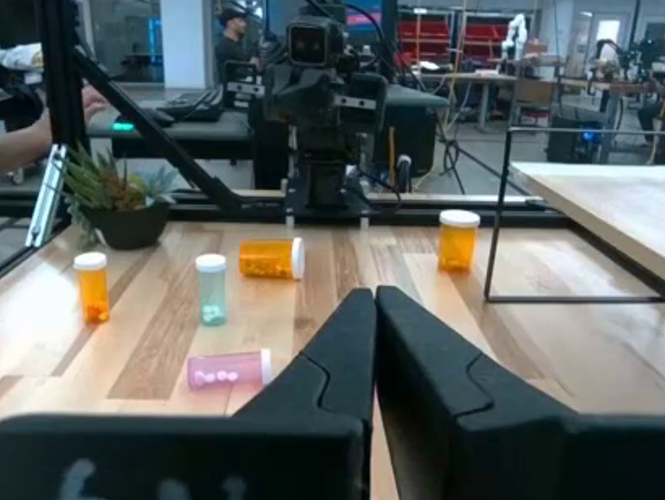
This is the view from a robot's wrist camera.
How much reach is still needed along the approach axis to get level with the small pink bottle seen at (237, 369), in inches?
10.3

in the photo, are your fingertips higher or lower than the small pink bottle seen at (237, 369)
higher

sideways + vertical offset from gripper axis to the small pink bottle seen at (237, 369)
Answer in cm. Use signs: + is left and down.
(+8.3, +20.8)

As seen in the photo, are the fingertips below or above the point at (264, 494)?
above

